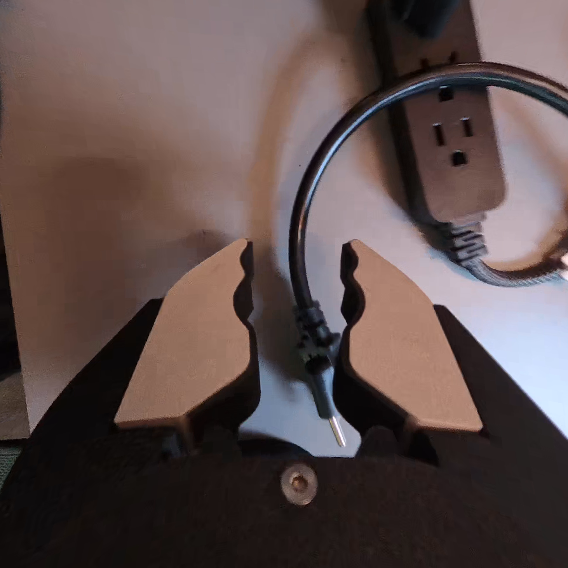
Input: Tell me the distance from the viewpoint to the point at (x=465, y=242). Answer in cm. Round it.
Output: Roughly 15 cm
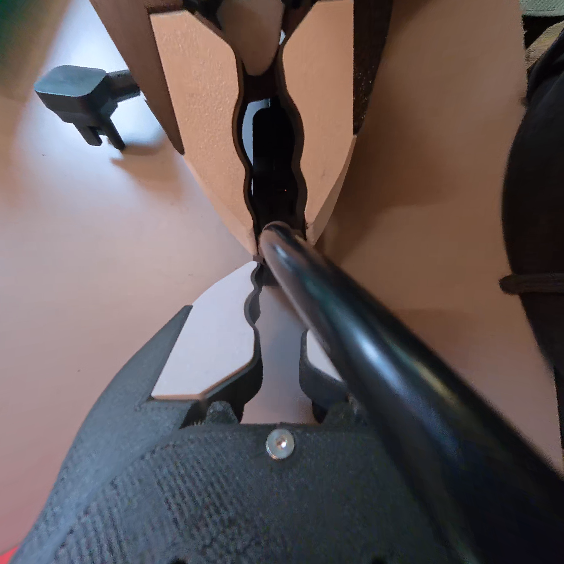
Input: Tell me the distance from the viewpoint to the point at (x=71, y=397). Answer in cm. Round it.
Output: Roughly 17 cm
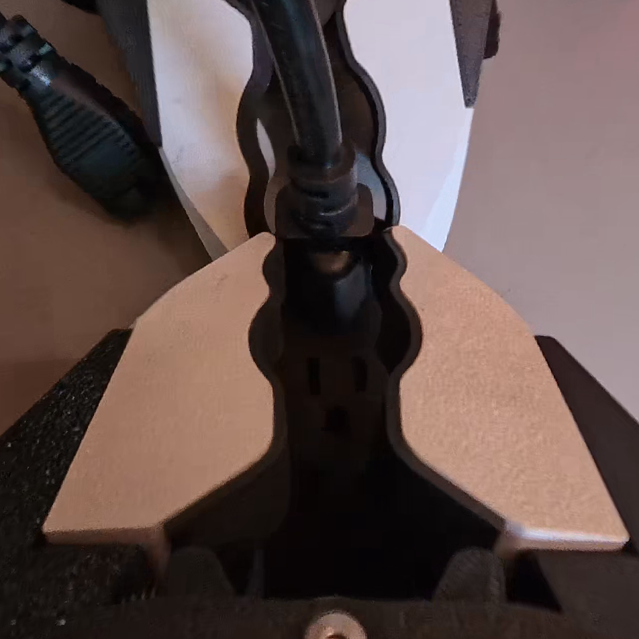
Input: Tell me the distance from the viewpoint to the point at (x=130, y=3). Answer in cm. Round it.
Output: Roughly 13 cm
